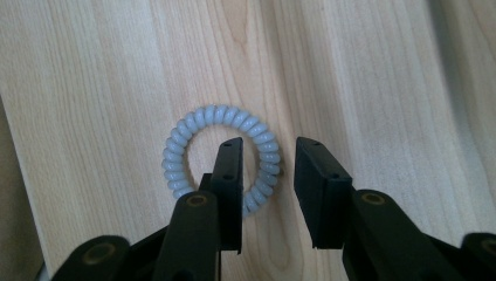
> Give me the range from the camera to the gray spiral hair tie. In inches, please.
roughly 4.6 inches
